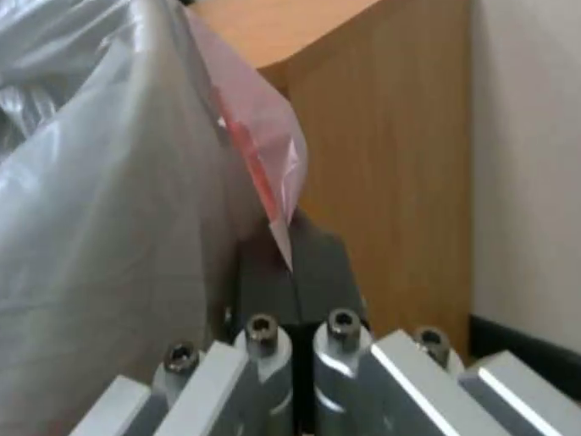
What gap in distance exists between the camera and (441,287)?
52.9cm

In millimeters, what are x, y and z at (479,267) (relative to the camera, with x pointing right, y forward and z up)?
(260, 597, -50)

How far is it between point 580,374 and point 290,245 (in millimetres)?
582

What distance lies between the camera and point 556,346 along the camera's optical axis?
57.1 cm

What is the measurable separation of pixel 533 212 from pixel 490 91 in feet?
0.406

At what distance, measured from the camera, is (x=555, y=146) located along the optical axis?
1.576 ft

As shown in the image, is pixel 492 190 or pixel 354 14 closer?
pixel 354 14

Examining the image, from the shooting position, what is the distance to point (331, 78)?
289 millimetres

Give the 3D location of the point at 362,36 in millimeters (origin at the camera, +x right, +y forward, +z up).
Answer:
(54, 312, 103)

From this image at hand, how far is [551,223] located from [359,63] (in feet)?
1.114

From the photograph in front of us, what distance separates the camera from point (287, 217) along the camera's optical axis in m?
0.135

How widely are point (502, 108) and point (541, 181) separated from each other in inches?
3.09

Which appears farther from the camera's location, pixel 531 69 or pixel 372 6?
pixel 531 69

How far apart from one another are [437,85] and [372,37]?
0.480 ft

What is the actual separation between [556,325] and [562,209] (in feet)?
0.418

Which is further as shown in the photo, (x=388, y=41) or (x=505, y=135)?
(x=505, y=135)

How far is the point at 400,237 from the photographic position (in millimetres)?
417

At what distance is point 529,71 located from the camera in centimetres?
46.7

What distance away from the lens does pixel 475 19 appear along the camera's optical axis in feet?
1.568

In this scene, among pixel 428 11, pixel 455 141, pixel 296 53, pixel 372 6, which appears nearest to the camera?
pixel 296 53

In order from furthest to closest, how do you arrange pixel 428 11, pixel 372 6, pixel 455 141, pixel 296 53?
pixel 455 141 > pixel 428 11 > pixel 372 6 > pixel 296 53

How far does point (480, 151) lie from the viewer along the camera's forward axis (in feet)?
1.749

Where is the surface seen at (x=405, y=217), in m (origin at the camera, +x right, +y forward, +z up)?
(0.112, 0.419, 0.001)
